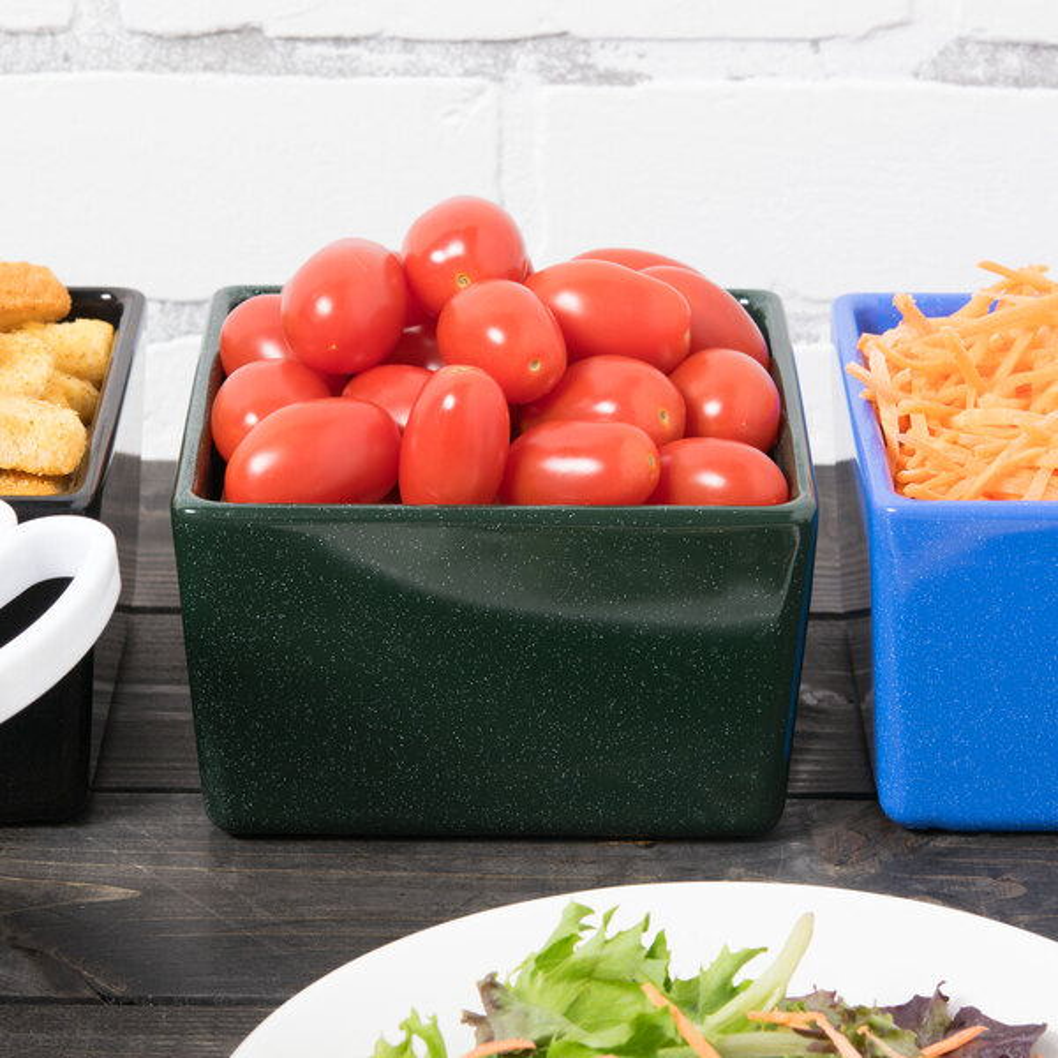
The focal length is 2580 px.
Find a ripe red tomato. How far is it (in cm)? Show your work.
Location: (316, 455)
Edge pixels: (226, 471), (399, 439)
Size in the image = sqrt((399 - 226)^2 + (471 - 439)^2) = 176 px
Physical size ≈ 4.2 cm
Depth = focal length * physical size / size in the image = 2580 * 4.2 / 176 = 61.6 cm
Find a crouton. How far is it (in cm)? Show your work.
Location: (78, 346)
Edge pixels: (25, 325), (108, 360)
Size in the image = sqrt((108 - 25)^2 + (360 - 325)^2) = 90 px
Physical size ≈ 2.5 cm
Depth = focal length * physical size / size in the image = 2580 * 2.5 / 90 = 71.7 cm
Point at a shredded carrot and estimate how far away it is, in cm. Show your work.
Location: (499, 1048)
Edge pixels: (462, 1057), (535, 1044)
Size in the image = sqrt((535 - 462)^2 + (1057 - 1044)^2) = 74 px
Physical size ≈ 1.5 cm
Depth = focal length * physical size / size in the image = 2580 * 1.5 / 74 = 52.3 cm
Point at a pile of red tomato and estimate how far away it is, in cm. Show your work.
Location: (492, 378)
Edge pixels: (223, 362), (778, 394)
Size in the image = sqrt((778 - 223)^2 + (394 - 362)^2) = 556 px
Physical size ≈ 13.9 cm
Depth = focal length * physical size / size in the image = 2580 * 13.9 / 556 = 64.5 cm
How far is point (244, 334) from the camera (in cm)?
67.5
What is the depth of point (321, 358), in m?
0.652
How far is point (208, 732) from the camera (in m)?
0.630
